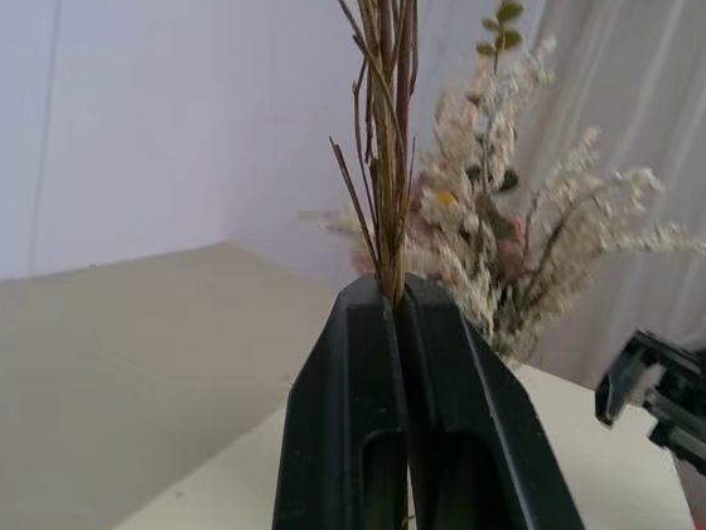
- Estimate the camera's range to the spot at (472,270). Reply in plain English.
- Judging by eye, the spot at (472,270) is 215 mm from the camera.
- Estimate the real-world distance between the spot at (475,96) and the spot at (472,270). Reply in plain English.
- Taking depth into account, the spot at (475,96) and the spot at (472,270) are 73 mm apart.
- So which is further, the spot at (610,235) or the spot at (652,356)? Reply in plain English.
- Of the pair the spot at (610,235) and the spot at (652,356), the one farther out is the spot at (652,356).
- Find the distance between the spot at (475,96) and the camera. Reply in plain English.
- The spot at (475,96) is at a depth of 205 mm.
- I'm trying to tell which is farther from the camera, the spot at (453,322) or the spot at (535,293). Reply in plain English.
- Between the spot at (453,322) and the spot at (535,293), the more distant from the lens is the spot at (535,293).
- Measure the spot at (652,356) to the spot at (453,322), straight line. Reply in plain English.
- The vector from the spot at (652,356) to the spot at (453,322) has a length of 239 mm.
